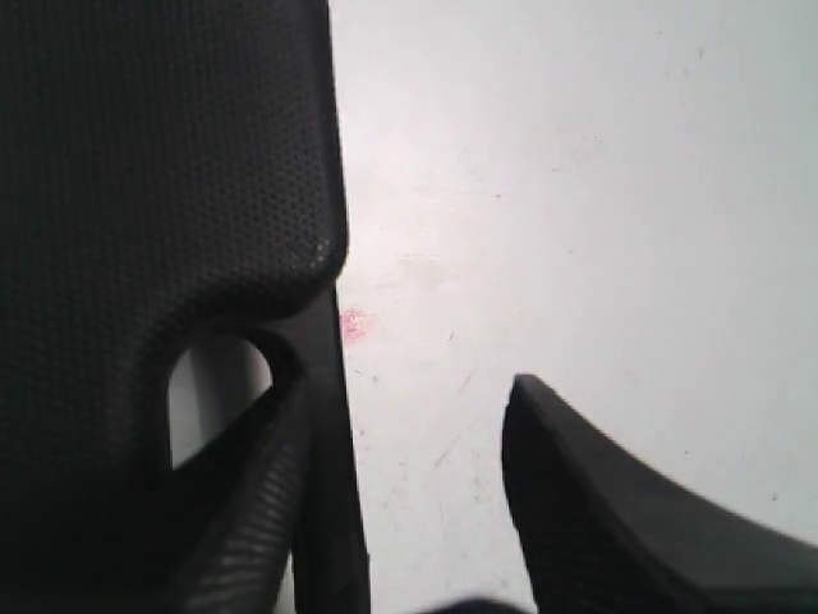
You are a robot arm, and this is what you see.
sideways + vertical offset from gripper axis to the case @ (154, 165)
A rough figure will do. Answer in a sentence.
The sideways and vertical offset from the gripper's axis to the case @ (154, 165) is 5 centimeters to the left and 5 centimeters up.

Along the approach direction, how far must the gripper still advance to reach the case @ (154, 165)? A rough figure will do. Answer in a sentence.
Counting only the direction the gripper points, the case @ (154, 165) is ahead of the jaw tips by 1 centimeter.

